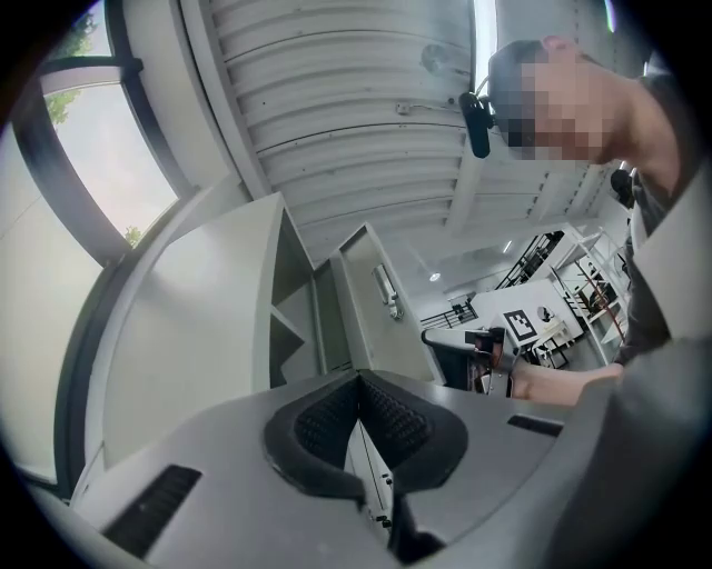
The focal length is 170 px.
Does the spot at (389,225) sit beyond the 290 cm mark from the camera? no
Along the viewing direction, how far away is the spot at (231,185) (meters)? 0.804 m
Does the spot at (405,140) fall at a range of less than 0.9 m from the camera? no
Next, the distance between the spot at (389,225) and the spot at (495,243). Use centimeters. 164.1 cm
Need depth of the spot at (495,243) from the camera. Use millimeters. 1967 mm
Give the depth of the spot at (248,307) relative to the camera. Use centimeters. 16.2 cm
